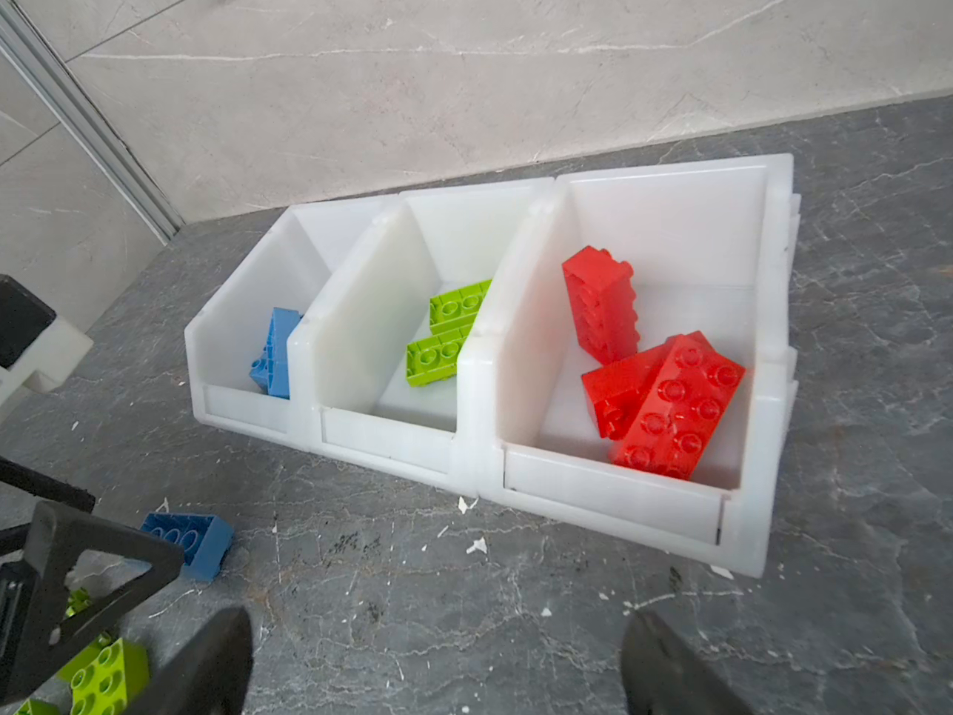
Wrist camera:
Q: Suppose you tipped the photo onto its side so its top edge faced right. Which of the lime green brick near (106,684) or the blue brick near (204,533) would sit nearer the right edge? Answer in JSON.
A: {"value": "the blue brick"}
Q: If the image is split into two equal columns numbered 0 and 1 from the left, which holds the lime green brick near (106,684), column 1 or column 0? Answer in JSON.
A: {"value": "column 0"}
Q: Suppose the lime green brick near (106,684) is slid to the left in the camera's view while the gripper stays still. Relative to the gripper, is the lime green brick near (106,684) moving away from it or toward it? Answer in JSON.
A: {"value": "away from it"}
